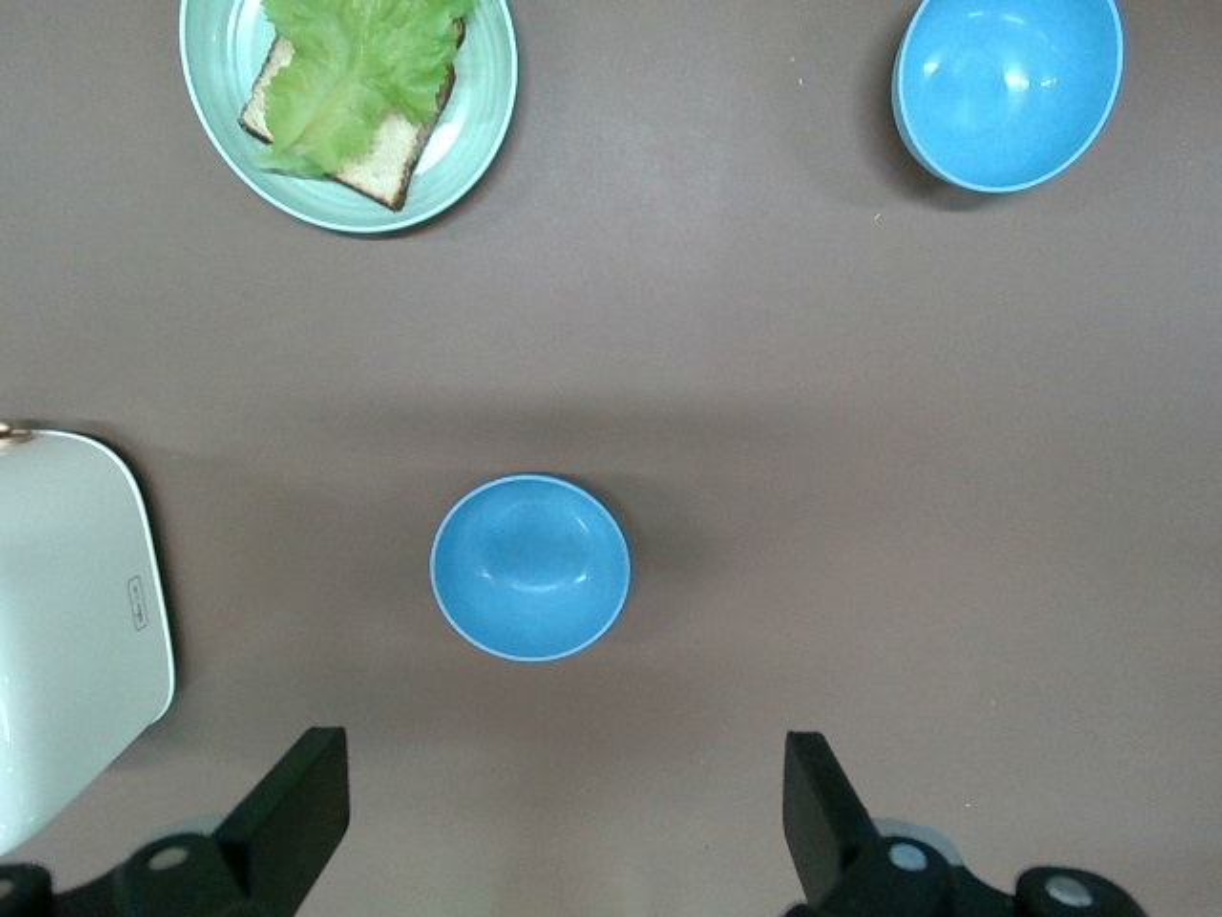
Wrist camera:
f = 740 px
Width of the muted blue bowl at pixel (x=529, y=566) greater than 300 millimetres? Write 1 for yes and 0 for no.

0

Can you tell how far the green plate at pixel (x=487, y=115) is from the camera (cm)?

~45.9 centimetres

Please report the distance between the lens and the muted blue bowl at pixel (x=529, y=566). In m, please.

~0.539 metres

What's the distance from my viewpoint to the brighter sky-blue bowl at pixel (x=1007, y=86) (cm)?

~46.7 centimetres

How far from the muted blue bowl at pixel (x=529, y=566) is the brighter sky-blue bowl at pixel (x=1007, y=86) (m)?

~0.448 metres

